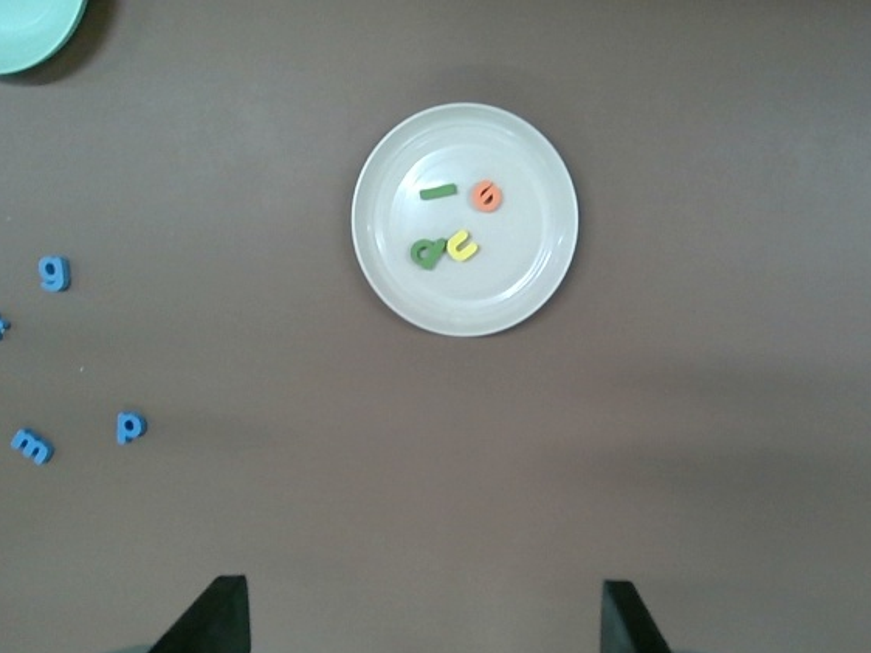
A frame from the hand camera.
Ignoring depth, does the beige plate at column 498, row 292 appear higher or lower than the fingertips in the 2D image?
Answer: In the 2D image, the beige plate at column 498, row 292 appears higher than the fingertips.
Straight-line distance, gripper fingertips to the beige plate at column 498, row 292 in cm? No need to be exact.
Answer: Close to 42 cm.
